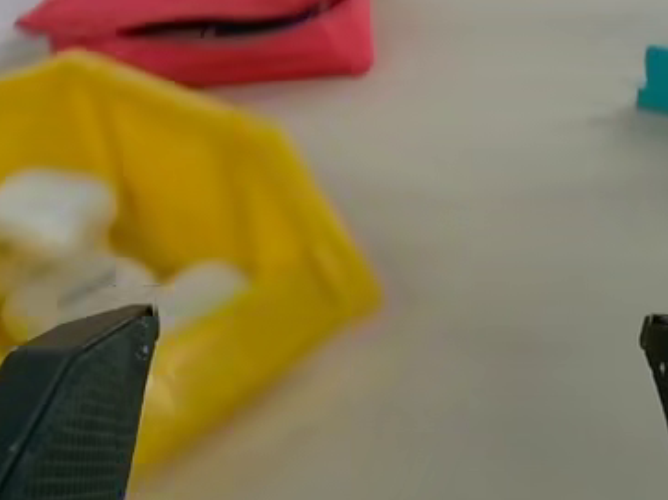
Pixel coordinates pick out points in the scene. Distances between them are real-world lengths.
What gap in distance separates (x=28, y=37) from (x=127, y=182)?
1.205ft

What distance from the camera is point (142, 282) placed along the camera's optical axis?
276 millimetres

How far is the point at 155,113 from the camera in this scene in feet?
0.927

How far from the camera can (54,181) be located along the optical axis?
0.975ft

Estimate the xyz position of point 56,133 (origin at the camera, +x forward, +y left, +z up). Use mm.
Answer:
(304, 116, 48)

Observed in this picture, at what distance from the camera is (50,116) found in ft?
0.985

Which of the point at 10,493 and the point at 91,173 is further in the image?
the point at 91,173

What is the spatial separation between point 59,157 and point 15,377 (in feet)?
0.838

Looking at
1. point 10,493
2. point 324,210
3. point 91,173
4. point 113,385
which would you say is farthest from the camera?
point 91,173

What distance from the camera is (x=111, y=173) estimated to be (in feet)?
1.046

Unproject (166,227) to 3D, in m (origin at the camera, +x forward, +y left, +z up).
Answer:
(0.308, 0.071, 0.009)

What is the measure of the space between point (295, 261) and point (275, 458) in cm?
6.3

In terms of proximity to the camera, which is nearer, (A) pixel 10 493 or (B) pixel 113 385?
(A) pixel 10 493

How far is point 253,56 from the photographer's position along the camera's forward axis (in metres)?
0.460

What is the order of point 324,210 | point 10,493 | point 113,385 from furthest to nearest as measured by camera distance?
point 324,210 > point 113,385 > point 10,493

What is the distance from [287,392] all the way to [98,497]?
6.78 inches

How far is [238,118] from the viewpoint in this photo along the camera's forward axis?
9.85 inches

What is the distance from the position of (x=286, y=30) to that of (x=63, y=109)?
0.600 ft

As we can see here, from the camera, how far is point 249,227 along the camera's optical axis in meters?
0.265

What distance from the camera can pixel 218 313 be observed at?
0.216 metres

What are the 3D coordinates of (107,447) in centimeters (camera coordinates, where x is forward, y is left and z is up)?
(7.7, 2.5, -2.2)

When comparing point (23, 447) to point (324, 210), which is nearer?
point (23, 447)
